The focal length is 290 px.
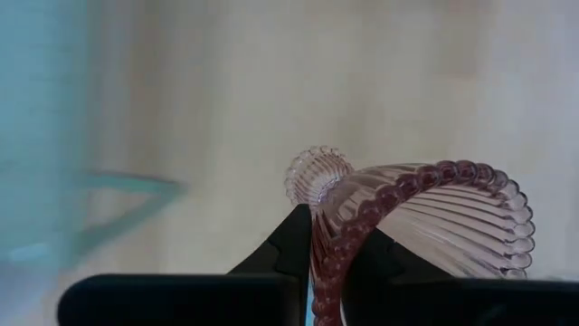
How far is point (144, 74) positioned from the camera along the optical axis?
0.29 metres

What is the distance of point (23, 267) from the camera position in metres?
0.29

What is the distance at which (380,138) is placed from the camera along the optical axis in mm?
272

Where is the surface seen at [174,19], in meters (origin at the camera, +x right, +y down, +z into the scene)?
(-0.113, -0.140, 0.278)

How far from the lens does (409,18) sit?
25.8cm

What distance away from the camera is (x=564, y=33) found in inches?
9.78

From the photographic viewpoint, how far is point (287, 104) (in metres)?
0.28

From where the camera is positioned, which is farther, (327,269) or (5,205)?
(5,205)

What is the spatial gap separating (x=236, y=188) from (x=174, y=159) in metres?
0.07

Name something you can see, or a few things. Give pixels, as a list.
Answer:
- pink ribbed glass holder (425, 217)

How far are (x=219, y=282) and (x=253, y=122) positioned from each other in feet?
0.83

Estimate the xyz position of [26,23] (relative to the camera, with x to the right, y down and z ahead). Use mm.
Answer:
(-266, -142, 291)

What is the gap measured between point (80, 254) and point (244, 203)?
0.635ft

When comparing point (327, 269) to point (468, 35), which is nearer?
point (327, 269)

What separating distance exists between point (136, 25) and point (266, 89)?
14.2 cm

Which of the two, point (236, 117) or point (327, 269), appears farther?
point (236, 117)

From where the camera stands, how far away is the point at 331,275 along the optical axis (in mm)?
77

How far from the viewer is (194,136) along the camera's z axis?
0.29 m
